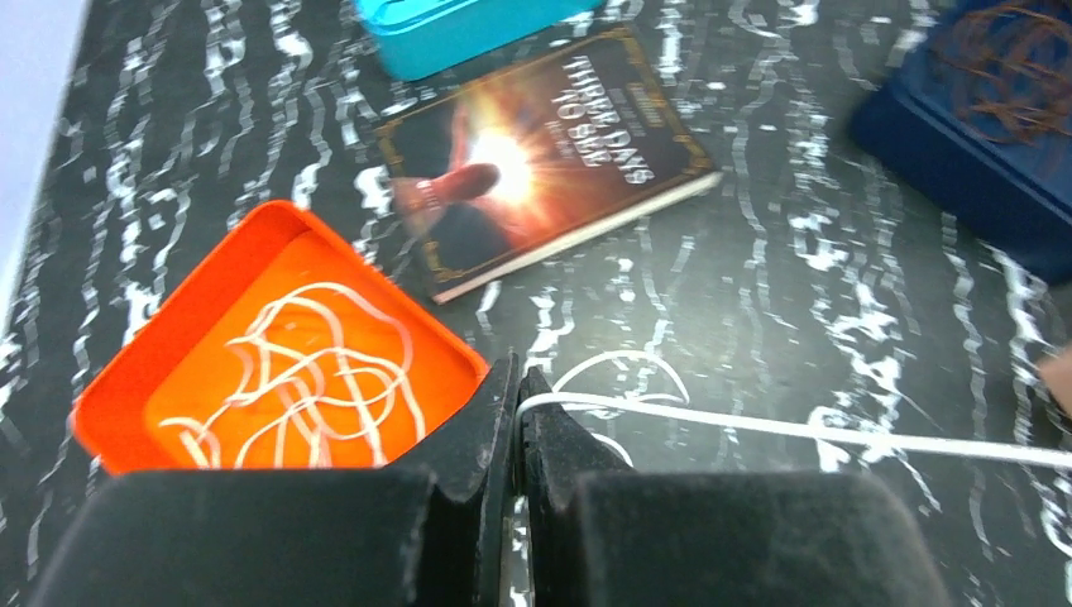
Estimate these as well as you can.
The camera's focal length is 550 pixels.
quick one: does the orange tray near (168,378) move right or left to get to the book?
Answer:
right
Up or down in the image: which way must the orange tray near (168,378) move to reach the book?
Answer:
up
